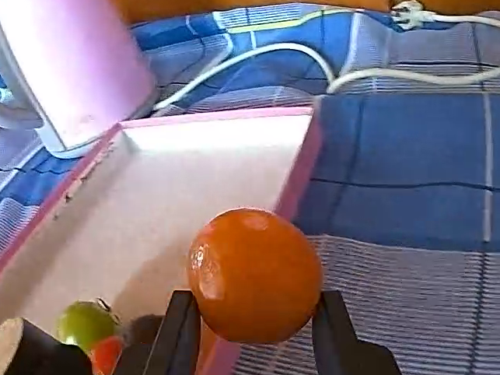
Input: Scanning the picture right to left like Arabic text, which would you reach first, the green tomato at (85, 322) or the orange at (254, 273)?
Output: the orange
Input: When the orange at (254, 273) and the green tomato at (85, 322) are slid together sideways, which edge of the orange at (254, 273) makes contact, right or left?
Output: left
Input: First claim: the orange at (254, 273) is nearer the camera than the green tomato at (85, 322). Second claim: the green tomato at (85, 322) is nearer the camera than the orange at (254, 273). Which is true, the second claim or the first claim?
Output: the first claim
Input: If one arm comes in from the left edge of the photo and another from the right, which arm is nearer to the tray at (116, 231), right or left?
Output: left
